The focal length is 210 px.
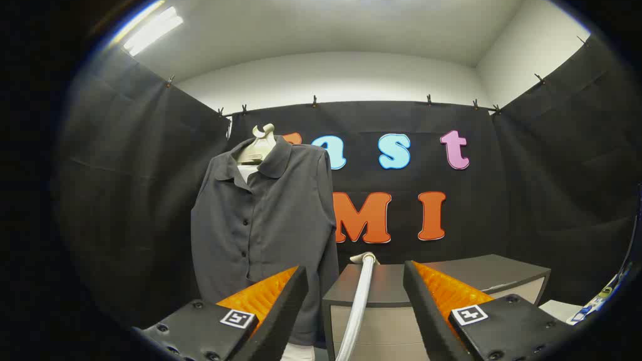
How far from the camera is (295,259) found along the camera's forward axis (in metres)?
0.47

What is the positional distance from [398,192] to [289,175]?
770mm

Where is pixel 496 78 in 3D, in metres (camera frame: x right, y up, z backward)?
(1.911, 1.396, -1.396)

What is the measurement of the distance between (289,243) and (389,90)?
6.509 ft

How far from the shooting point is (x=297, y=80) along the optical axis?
6.656 feet

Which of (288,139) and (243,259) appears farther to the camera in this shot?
(288,139)

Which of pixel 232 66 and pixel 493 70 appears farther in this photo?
pixel 232 66

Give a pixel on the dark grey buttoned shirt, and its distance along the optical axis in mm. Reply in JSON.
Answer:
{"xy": [262, 226], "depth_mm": 526}

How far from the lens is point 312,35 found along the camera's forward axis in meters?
1.81

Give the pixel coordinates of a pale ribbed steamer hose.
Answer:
(354, 326)

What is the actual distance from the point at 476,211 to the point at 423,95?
148.4 centimetres

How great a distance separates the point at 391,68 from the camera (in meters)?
1.91

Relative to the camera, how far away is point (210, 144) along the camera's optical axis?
131.6 centimetres

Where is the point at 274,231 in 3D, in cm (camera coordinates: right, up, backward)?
(-12.6, -14.9, -51.4)

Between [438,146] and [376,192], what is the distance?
1.760 feet

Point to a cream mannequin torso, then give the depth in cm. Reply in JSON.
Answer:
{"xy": [260, 146], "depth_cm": 63.9}

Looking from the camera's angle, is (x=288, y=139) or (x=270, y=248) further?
(x=288, y=139)

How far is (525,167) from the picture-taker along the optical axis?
0.83 m

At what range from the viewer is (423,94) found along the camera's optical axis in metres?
1.78

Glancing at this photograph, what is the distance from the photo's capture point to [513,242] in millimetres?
837
